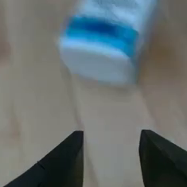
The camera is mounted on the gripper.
### What is the depth value of the bottle at (110, 21) in cm? A rough figure will do.
15

### distance from camera to pixel (50, 39) in cm? A rough figure will do.
21

### In this picture, how far from the camera is pixel (132, 0) in cm? A rough figure will do.
16

### What's the distance to pixel (128, 181) from the camera position in cm? A rough figure will do.
15

